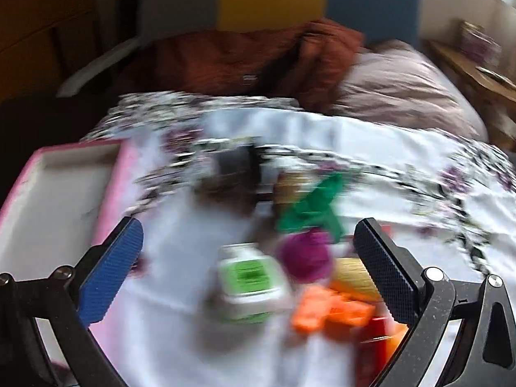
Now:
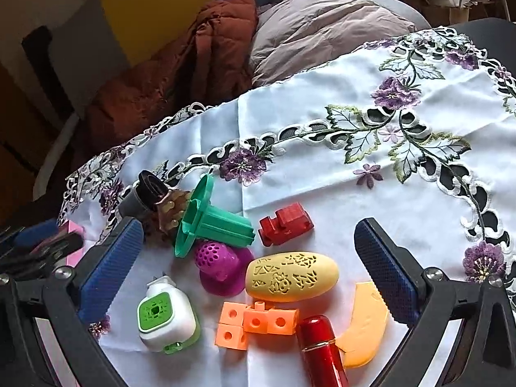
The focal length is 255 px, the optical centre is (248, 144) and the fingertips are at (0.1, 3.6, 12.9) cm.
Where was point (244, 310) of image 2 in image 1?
[329, 296]
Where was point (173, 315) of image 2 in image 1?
[274, 286]
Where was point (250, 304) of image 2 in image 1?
[331, 293]
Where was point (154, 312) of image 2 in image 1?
[248, 277]
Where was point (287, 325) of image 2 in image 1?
[360, 318]
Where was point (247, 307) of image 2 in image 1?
[331, 295]
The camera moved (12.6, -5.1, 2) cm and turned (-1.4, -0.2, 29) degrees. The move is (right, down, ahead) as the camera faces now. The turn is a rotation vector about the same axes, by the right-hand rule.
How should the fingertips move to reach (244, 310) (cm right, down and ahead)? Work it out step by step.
In image 1: (329, 296)
Lens distortion: too large to triangulate
Estimated depth ≈ 16.4 cm
Right of the camera ≈ -0.3 cm
Down from the camera ≈ 12.7 cm
From the fingertips = (right, down, depth) - fingertips = (-0.3, 12.7, 16.4) - (0.1, 3.6, 12.9) = (-0.4, 9.1, 3.5) cm
Between the fingers? no
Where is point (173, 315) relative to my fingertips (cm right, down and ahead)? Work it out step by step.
In image 1: (274, 286)
Lens distortion: too large to triangulate
Estimated depth ≈ 15.6 cm
Right of the camera ≈ -5.8 cm
Down from the camera ≈ 13.1 cm
From the fingertips = (right, down, depth) - fingertips = (-5.8, 13.1, 15.6) - (0.1, 3.6, 12.9) = (-5.9, 9.5, 2.7) cm
Between the fingers? no
